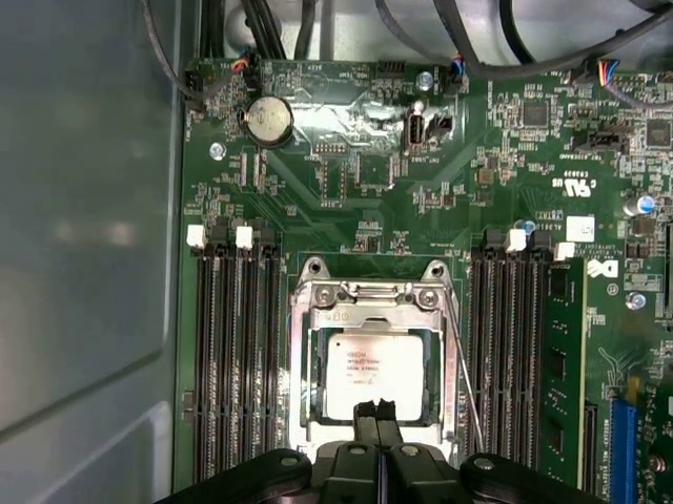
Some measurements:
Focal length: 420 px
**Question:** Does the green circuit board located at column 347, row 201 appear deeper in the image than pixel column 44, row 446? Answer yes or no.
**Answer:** Yes.

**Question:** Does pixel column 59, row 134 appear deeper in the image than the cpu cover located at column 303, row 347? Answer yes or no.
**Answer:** No.

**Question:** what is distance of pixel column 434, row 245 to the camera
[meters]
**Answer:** 0.191 m.

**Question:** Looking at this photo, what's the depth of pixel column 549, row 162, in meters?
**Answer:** 0.192 m.

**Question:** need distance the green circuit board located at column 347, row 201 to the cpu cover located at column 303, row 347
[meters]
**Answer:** 0.069 m.

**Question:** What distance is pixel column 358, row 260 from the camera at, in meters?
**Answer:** 0.191 m.

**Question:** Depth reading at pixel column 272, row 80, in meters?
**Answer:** 0.192 m.

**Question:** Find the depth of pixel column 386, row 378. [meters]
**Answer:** 0.182 m.

